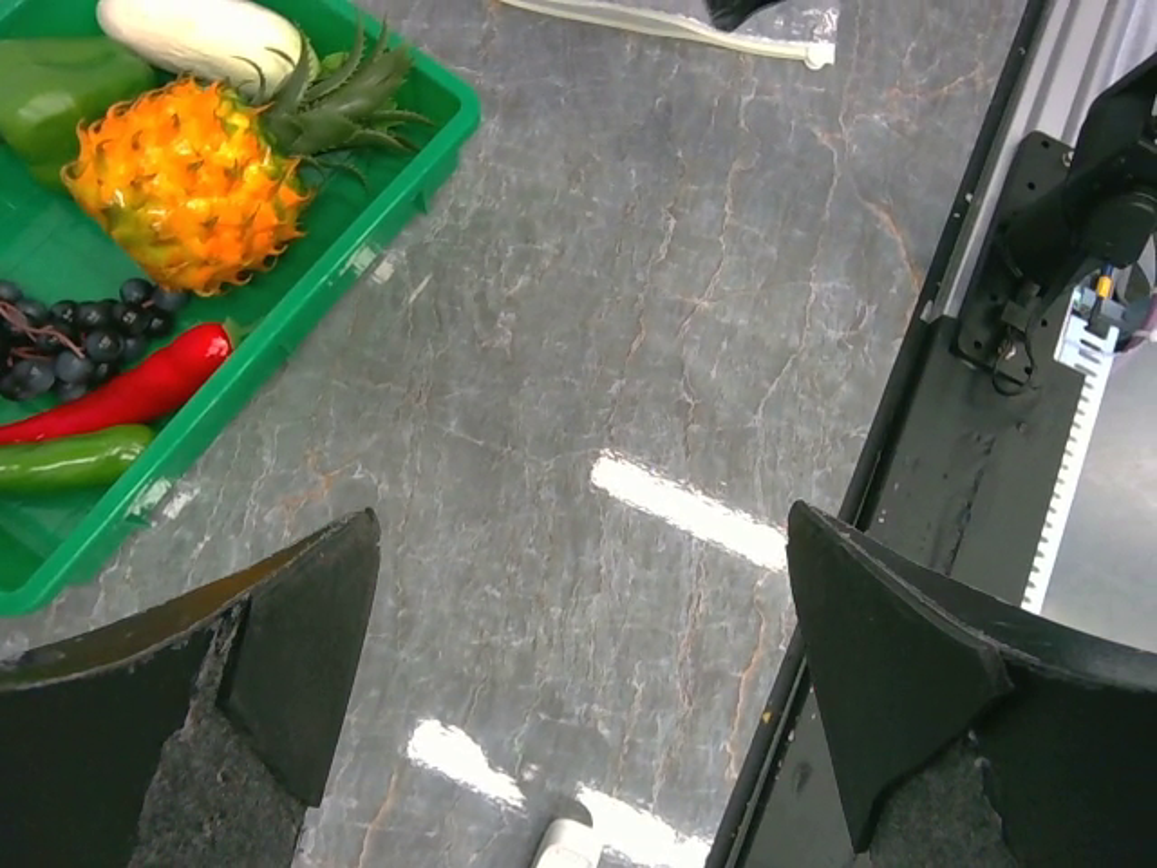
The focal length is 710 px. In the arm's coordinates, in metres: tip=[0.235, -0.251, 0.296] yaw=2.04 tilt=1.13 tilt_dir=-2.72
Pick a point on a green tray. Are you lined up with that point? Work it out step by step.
Green tray: pixel (85, 266)
Where the gripper would land if it went straight down: (540, 583)
Error right in the picture ≈ -0.278 m
Error up in the picture ≈ 0.185 m
Picture right, in the arm's axes = (cos(yaw), sin(yaw)) = (cos(2.04), sin(2.04)) = (-0.452, 0.892)
Picture up, in the arm's axes = (-sin(yaw), cos(yaw)) = (-0.892, -0.452)
Move = error right · picture right + error up · picture up = -0.278 · (-0.452, 0.892) + 0.185 · (-0.892, -0.452) = (-0.039, -0.332) m
Target = tip + move = (0.235, -0.251) + (-0.039, -0.332) = (0.196, -0.583) m
Length of the move = √((-0.039)² + (-0.332)²) = 0.334 m
Lined up (within 0.02 m)? 0.334 ≥ 0.02, so no
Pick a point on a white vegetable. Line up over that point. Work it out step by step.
White vegetable: pixel (203, 37)
Where the gripper would land if it went straight down: (540, 583)
Error right in the picture ≈ -0.205 m
Error up in the picture ≈ 0.310 m
Picture right, in the arm's axes = (cos(yaw), sin(yaw)) = (cos(2.04), sin(2.04)) = (-0.452, 0.892)
Picture up, in the arm's axes = (-sin(yaw), cos(yaw)) = (-0.892, -0.452)
Move = error right · picture right + error up · picture up = -0.205 · (-0.452, 0.892) + 0.310 · (-0.892, -0.452) = (-0.184, -0.323) m
Target = tip + move = (0.235, -0.251) + (-0.184, -0.323) = (0.051, -0.574) m
Length of the move = √((-0.184)² + (-0.323)²) = 0.372 m
Lined up before the move (within 0.02 m)? 0.372 ≥ 0.02, so no
